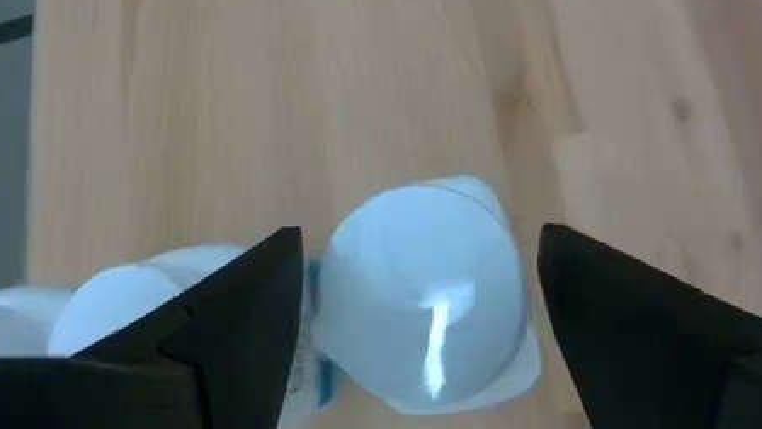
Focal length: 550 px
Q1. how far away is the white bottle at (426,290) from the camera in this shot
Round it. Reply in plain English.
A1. Around 10 cm.

